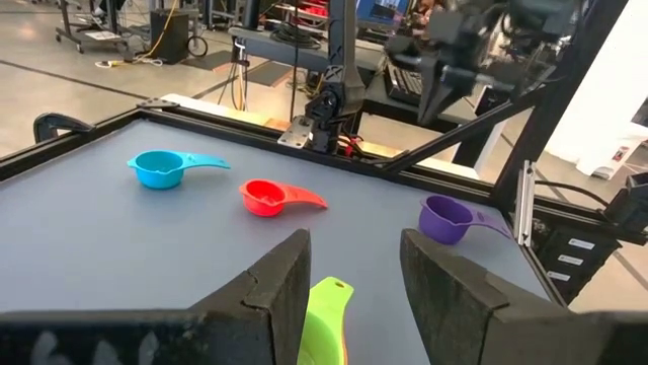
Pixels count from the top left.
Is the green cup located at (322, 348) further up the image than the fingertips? no
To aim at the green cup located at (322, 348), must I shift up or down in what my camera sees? down
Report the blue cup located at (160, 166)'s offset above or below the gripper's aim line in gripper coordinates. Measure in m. down by 0.080 m
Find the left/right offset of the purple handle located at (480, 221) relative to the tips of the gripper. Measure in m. right by 0.212 m
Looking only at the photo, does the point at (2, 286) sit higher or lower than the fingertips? lower
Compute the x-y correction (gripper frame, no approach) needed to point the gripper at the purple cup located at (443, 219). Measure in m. right by 0.155 m / down by 0.149 m
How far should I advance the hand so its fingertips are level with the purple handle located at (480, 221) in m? about 0.333 m
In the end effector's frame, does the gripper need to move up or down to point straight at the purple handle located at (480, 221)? down
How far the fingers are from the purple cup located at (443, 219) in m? about 0.389 m
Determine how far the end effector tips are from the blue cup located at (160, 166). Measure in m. about 0.442 m
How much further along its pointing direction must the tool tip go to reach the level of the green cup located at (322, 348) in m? about 0.104 m
